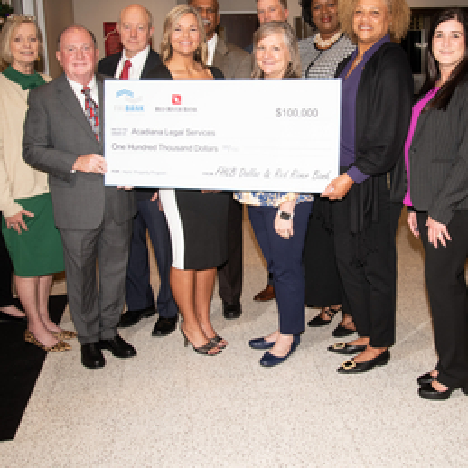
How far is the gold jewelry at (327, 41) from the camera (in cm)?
342.0
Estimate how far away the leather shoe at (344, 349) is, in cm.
338.1
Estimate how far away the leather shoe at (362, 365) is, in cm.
321.7
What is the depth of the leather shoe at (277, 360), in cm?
335.3
